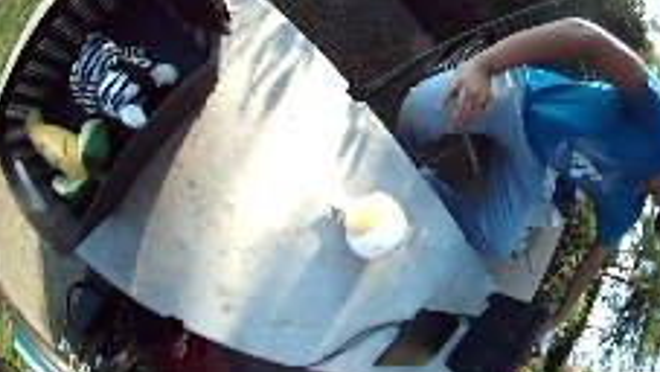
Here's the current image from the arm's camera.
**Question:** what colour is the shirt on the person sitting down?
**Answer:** bright blue

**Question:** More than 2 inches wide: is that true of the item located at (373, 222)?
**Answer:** Yes

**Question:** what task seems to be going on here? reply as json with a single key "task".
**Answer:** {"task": "handling a round white item on a table, near a dark container of soft toys"}

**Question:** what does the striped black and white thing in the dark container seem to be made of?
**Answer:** it looks like soft plush fabric.

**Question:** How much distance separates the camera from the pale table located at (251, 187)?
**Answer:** Approximately 14.0 inches

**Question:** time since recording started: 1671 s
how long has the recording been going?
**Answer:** 1671 s

